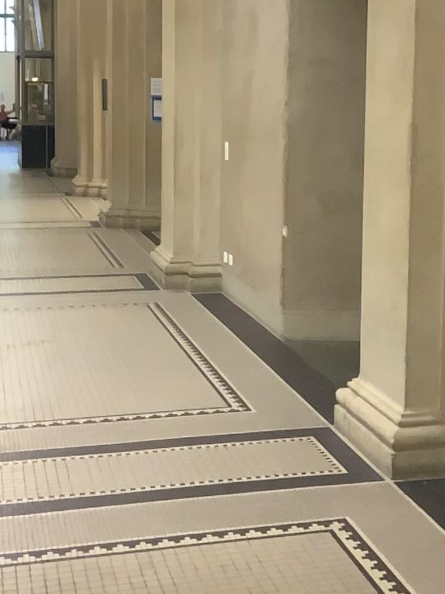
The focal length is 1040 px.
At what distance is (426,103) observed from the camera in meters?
4.27

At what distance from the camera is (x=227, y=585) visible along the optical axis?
11.4 ft

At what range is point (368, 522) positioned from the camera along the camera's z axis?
3.94 m

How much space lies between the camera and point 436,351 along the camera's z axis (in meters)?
4.43

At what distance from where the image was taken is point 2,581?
3.50m

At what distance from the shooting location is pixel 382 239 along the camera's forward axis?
4635 millimetres

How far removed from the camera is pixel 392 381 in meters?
4.66

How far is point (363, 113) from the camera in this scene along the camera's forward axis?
4.75 m
